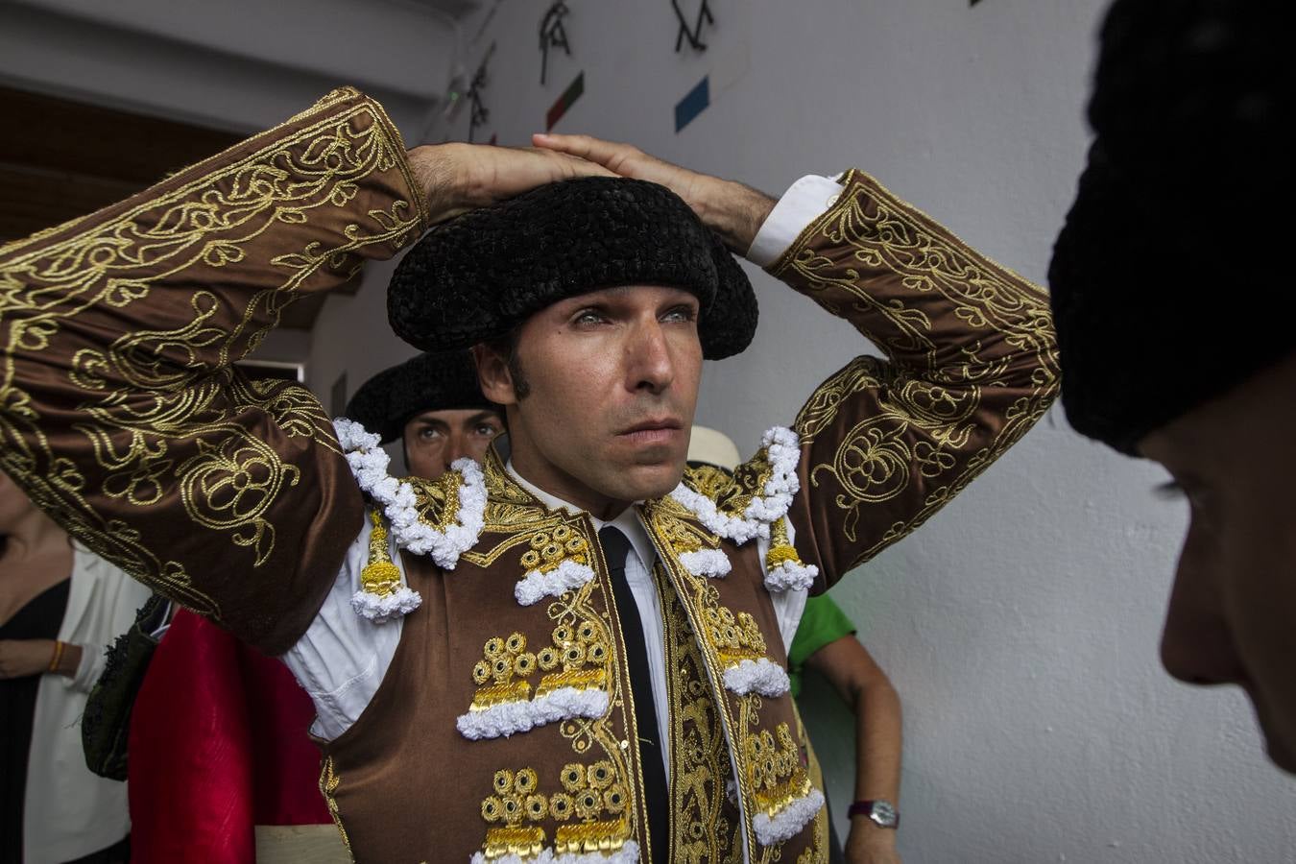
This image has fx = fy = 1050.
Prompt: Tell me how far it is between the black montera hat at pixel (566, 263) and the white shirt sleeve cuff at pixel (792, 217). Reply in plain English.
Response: A string stretched from the black montera hat at pixel (566, 263) to the white shirt sleeve cuff at pixel (792, 217) would measure 17.2cm.

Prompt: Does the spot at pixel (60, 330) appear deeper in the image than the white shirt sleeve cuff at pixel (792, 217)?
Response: no

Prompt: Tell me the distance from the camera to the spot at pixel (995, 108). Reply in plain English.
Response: The estimated depth of the spot at pixel (995, 108) from the camera is 82.8cm.

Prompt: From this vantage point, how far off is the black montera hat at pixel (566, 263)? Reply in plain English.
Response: By my estimate, the black montera hat at pixel (566, 263) is 64.5cm from the camera.

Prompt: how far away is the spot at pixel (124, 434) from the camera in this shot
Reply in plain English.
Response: The spot at pixel (124, 434) lies at roughly 50.7cm from the camera.

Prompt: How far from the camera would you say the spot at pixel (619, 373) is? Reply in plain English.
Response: The spot at pixel (619, 373) has a depth from the camera of 64.9cm.

